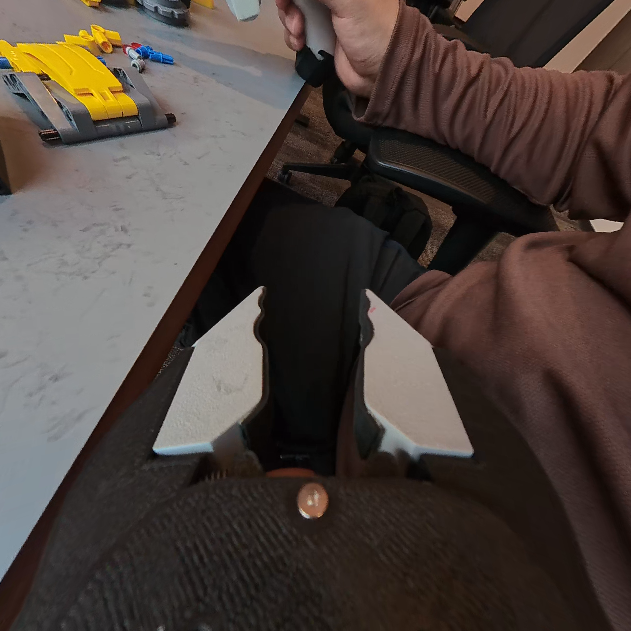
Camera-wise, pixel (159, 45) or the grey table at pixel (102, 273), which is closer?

The closer one is the grey table at pixel (102, 273).

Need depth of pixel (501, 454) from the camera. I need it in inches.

Its depth is about 2.4 inches.

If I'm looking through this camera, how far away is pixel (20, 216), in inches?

Approximately 4.3 inches.

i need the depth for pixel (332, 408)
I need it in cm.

The camera is 20.8 centimetres from pixel (332, 408).

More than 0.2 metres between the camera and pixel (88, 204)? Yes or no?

No.

